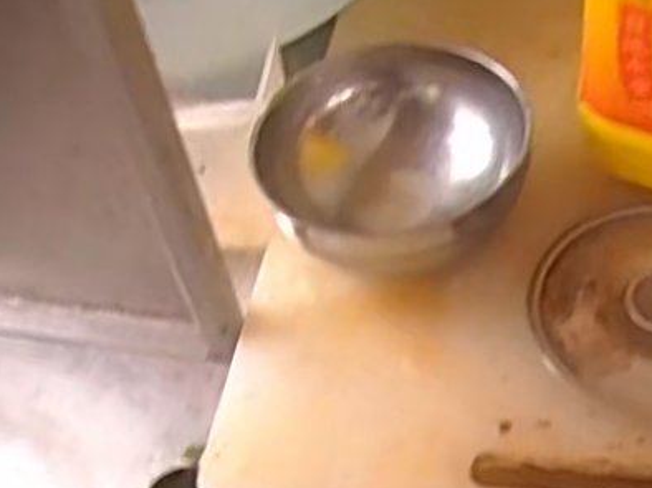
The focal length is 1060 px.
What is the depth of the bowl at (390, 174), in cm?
49.7
